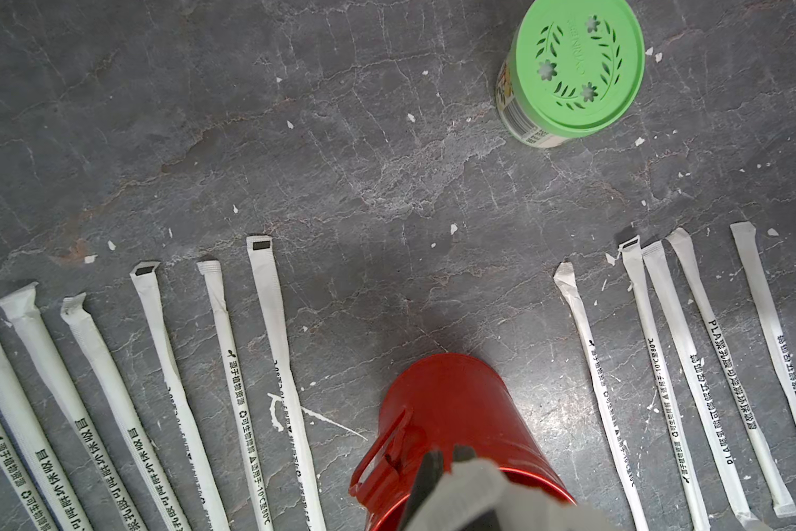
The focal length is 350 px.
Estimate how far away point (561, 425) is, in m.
0.25
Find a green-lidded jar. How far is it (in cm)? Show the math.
Position in the image: (570, 77)
Opposite edges: (512, 43), (636, 91)
Size in pixels = sqrt((636 - 512)^2 + (91 - 43)^2) = 133 px
True size ≈ 6.8 cm
Depth = focal length * true size / size in pixels = 350 * 6.8 / 133 = 17.9 cm
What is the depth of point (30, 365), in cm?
20.9
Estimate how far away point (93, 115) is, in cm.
20.0
